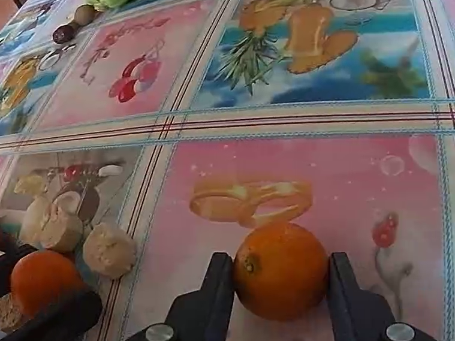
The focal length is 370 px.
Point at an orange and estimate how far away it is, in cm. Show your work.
Position in the image: (282, 261)
Edge pixels: (234, 271), (327, 271)
Span in pixels = 327 - 234 = 93 px
True span ~ 2.8 cm
Depth = focal length * true span / span in pixels = 370 * 2.8 / 93 = 11.1 cm
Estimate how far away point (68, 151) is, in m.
0.20
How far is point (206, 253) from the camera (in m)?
0.14
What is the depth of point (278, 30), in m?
0.21
